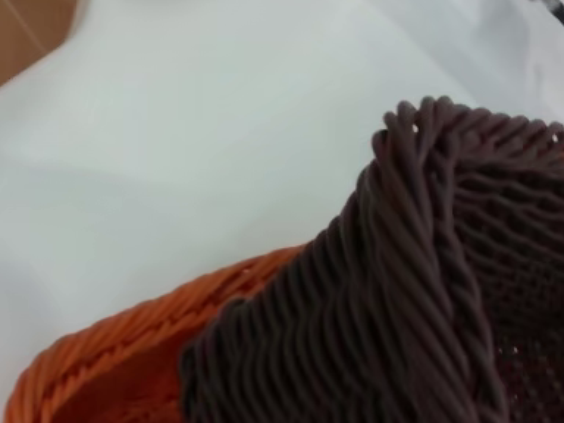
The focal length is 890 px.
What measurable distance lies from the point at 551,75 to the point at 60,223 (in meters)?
0.432

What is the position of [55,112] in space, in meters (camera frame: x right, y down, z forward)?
(-0.100, -0.044, 0.390)

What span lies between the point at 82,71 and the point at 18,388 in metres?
0.196

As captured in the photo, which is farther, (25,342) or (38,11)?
(38,11)

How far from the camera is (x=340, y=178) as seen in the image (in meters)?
0.498

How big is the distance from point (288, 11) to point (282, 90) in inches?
2.02

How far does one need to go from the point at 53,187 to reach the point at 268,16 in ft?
0.580

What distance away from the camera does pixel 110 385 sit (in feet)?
1.032

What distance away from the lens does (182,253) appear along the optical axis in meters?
0.413

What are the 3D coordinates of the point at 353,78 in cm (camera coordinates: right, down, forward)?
(4.2, -7.8, 52.8)

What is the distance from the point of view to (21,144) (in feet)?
1.228

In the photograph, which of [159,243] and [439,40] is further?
[439,40]

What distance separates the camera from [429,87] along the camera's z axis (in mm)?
574

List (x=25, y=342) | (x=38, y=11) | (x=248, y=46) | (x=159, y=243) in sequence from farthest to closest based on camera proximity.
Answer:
(x=38, y=11)
(x=248, y=46)
(x=159, y=243)
(x=25, y=342)

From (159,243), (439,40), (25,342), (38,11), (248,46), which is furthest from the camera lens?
(38,11)

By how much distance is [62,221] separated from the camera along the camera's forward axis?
0.377 metres

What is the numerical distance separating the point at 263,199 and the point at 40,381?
223mm

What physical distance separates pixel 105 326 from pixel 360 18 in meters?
0.331

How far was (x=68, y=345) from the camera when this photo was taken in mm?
260

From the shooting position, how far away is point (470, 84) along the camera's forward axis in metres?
0.605

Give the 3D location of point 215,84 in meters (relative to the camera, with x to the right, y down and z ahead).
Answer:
(-0.034, -0.065, 0.456)

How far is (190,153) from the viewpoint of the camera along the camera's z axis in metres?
0.433
